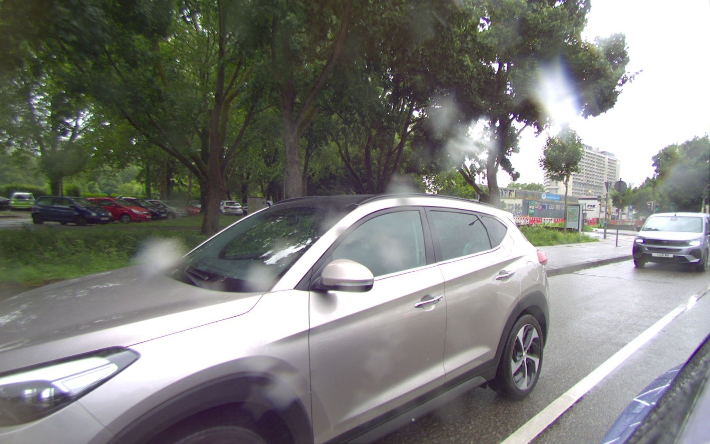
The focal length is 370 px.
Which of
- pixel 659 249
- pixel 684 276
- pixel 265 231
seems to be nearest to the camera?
pixel 265 231

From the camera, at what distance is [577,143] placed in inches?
859

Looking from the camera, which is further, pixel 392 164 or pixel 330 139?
pixel 392 164

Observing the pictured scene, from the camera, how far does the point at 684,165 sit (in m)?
43.2

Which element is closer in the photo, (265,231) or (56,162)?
(265,231)

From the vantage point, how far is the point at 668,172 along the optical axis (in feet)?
150

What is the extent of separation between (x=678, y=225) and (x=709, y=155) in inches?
1748

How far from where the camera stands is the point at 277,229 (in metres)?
3.16

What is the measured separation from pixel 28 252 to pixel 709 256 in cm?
2030

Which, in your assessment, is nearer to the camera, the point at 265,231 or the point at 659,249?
the point at 265,231

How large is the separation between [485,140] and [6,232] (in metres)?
22.3

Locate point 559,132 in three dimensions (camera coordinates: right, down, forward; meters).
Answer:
(12.31, -4.81, 21.56)

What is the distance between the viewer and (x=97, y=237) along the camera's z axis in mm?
12908

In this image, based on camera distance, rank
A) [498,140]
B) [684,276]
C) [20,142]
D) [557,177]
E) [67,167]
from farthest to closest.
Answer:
[20,142] > [67,167] > [557,177] > [498,140] > [684,276]

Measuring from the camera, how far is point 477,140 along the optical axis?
2177cm

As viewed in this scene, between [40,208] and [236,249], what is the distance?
20407 millimetres

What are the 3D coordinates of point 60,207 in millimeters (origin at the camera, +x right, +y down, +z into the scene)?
(-14090, -476, 17840)

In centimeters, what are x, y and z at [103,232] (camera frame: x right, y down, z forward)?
(-889, 52, 1323)

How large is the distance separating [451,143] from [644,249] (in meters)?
6.92

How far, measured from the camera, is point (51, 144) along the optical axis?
125 ft

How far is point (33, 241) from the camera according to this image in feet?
38.1

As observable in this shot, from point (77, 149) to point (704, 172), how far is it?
67.7 meters

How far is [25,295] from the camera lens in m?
5.22
